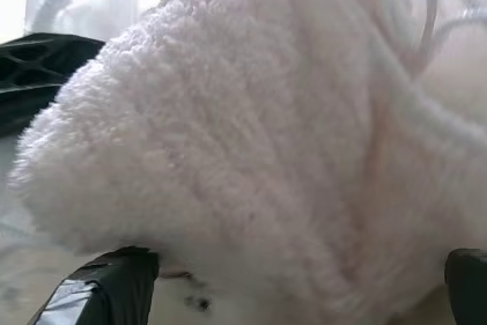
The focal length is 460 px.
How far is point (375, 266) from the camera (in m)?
0.096
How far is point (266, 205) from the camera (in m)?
0.085
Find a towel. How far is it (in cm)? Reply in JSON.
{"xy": [271, 172], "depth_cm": 8.5}
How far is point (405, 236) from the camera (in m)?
0.094
